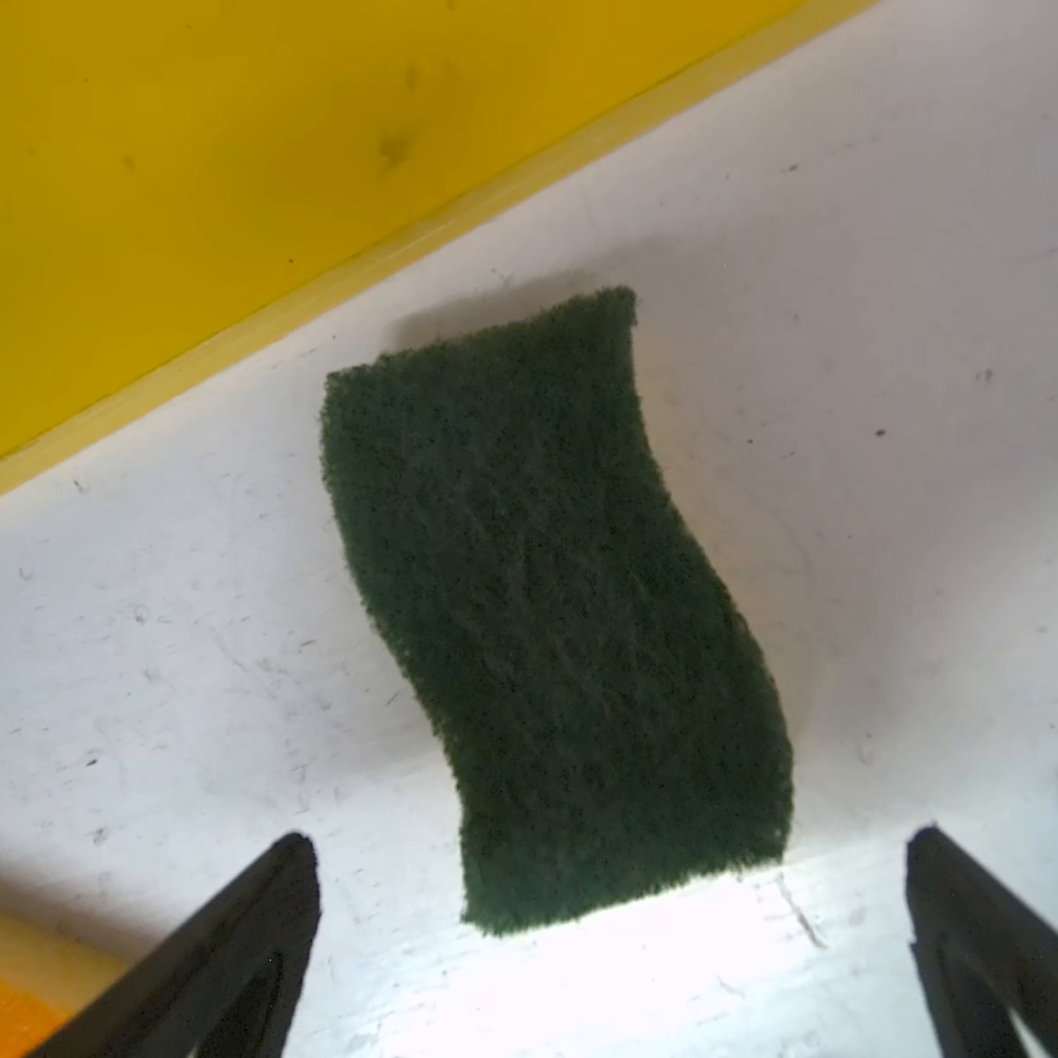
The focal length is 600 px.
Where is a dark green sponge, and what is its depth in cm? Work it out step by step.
Pixel: (570, 641)
Endpoints: (401, 666), (708, 565)
Apparent span = sqrt((708 - 401)^2 + (666 - 565)^2) = 323 px
Actual span: about 6.3 cm
Distance from the camera = focal length * actual span / apparent span = 600 * 6.3 / 323 = 11.7 cm
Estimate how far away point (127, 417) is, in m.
0.143
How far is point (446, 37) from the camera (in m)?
0.133
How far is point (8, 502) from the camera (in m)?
0.146
